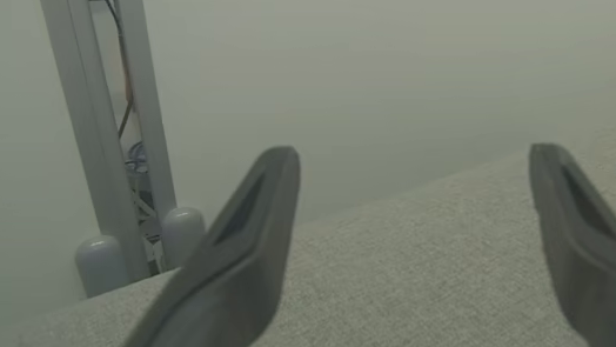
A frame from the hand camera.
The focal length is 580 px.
Give the depth of pixel (34,60) relative to the camera. (in cm) 50.1
Give the depth of pixel (14,346) relative to the camera. (in cm) 30.0
Between pixel (39,287) and pixel (564,184), which is further from where the shot was taken? pixel (39,287)
What depth does the camera see pixel (61,280) at, in cm? 59.7
